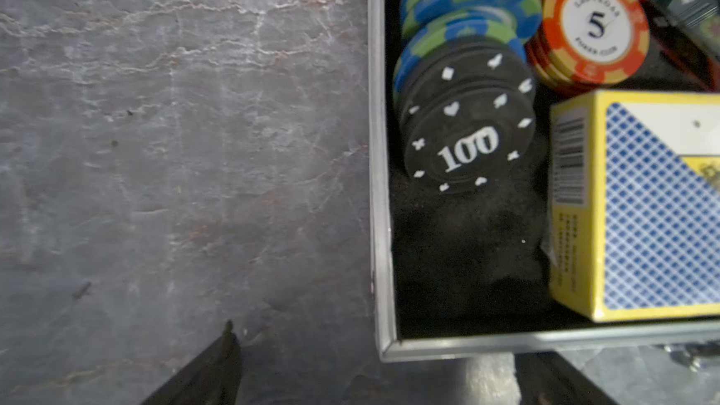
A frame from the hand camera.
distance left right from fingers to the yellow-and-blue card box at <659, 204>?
I'd say 0.088 metres to the right.
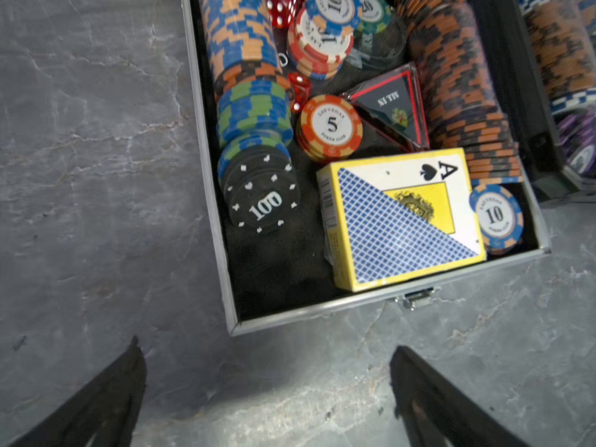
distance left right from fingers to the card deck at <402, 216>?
I'd say 0.077 metres to the right.
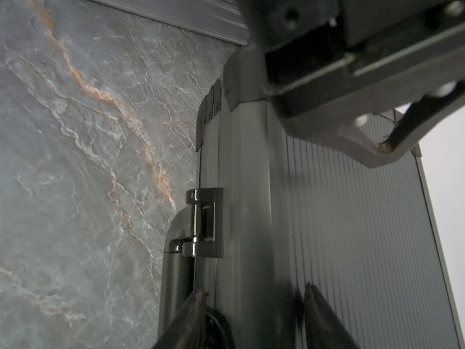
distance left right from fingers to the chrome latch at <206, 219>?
I'd say 0.026 metres to the left.
